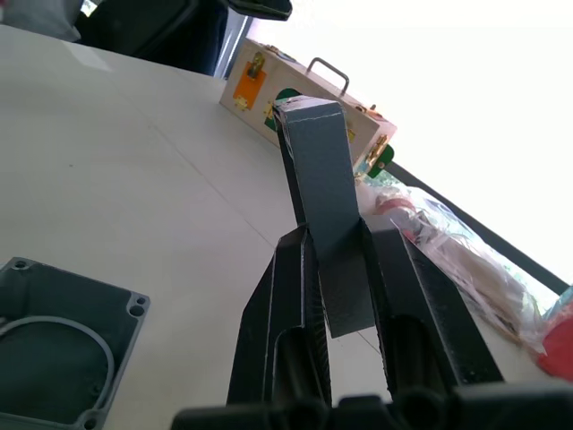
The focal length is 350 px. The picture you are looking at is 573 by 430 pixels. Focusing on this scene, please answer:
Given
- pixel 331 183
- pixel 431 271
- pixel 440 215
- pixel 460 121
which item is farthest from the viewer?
pixel 460 121

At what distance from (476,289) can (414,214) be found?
139 millimetres

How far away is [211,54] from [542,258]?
0.93 metres

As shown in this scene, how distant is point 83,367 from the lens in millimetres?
171

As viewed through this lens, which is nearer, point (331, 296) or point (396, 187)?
point (331, 296)

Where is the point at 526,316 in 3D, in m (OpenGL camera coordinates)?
(0.327, -0.141, -0.473)

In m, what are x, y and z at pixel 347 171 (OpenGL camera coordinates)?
(0.016, 0.011, -0.095)

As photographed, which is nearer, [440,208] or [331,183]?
[331,183]

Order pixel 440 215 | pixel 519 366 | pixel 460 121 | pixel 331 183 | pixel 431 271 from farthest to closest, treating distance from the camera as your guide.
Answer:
pixel 460 121
pixel 440 215
pixel 519 366
pixel 331 183
pixel 431 271

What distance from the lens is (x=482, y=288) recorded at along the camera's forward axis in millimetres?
502

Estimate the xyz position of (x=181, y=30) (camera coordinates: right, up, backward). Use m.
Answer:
(-0.271, 0.464, -0.879)

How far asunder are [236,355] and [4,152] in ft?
0.93

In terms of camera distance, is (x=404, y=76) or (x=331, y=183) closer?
(x=331, y=183)

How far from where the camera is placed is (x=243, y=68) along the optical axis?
627 mm

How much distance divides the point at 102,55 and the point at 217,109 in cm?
19.0

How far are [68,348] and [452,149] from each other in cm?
78.9

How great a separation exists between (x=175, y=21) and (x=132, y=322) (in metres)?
0.88

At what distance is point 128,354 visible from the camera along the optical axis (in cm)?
16.0

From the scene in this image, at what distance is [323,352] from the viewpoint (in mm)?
70

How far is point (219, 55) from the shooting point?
0.99 metres

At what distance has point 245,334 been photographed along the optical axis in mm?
66

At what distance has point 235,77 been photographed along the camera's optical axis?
0.64 m

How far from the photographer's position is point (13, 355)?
160mm
